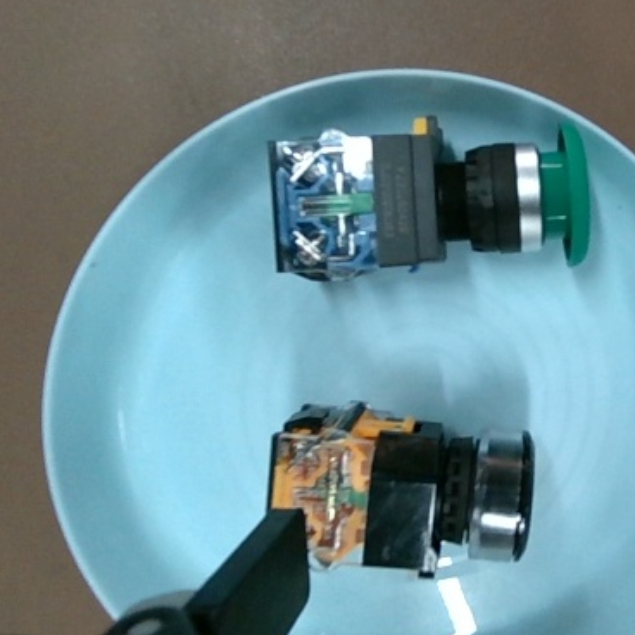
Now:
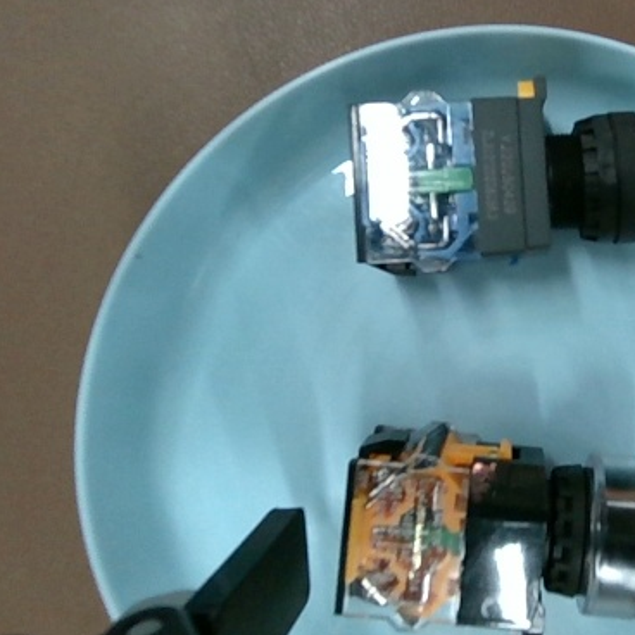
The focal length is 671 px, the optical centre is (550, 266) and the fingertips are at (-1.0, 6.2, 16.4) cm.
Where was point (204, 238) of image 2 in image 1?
[152, 247]
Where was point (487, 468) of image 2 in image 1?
[390, 440]
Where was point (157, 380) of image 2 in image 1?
[114, 367]
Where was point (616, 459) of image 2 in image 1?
[502, 432]
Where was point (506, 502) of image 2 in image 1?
[403, 467]
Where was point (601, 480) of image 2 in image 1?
[484, 450]
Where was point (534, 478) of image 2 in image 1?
[428, 448]
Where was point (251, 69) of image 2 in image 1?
[190, 99]
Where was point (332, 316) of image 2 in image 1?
[264, 312]
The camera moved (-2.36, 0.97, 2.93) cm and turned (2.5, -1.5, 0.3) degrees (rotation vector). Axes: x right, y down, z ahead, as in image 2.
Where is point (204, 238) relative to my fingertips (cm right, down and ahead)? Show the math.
In image 1: (152, 247)
Lens distortion: small
Corrected for the turn = (152, 247) rotated by (-2.5, 1.5, -0.3) degrees = (175, 278)
Parallax in y = 278 - 238 = 40 px
Pixels from centre = 278 - 266 = 12 px
Depth = (focal length * move down - pixels from centre * move ahead) / parallax = (671 * 0.97 - 12 * 2.93) / 40 = (650.87 - 35.16) / 40 = 615.71 / 40 = 15.4 cm
Right of the camera = (x - centre x) * depth / focal length = (204 - 550) * 15.4 / 671 = -7.9 cm
Down from the camera = (y - centre y) * depth / focal length = (238 - 266) * 15.4 / 671 = -0.6 cm
From the fingertips = (right, down, depth) - fingertips = (-7.9, -0.6, 15.4) - (-1.0, 6.2, 16.4) = (-6.9, -6.8, -1.0) cm
Is that point where the fingertips would close? no
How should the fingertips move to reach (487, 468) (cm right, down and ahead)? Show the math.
In image 1: (390, 440)
Lens distortion: small
Corrected for the turn = (390, 440) rotated by (-2.5, 1.5, -0.3) degrees = (408, 471)
Parallax in x = 408 - 487 = -79 px
Pixels from centre = 408 - 550 = -142 px
Depth = (focal length * move right - pixels from centre * move ahead) / parallax = (671 * (-2.36) - (-142) * 2.93) / (-79) = (-1583.56 - (-416.06)) / (-79) = -1167.5 / (-79) = 14.8 cm
Right of the camera = (x - centre x) * depth / focal length = (487 - 550) * 14.8 / 671 = -1.4 cm
Down from the camera = (y - centre y) * depth / focal length = (468 - 266) * 14.8 / 671 = 4.5 cm
From the fingertips = (right, down, depth) - fingertips = (-1.4, 4.5, 14.8) - (-1.0, 6.2, 16.4) = (-0.4, -1.7, -1.6) cm
Is that point where the fingertips would close? no
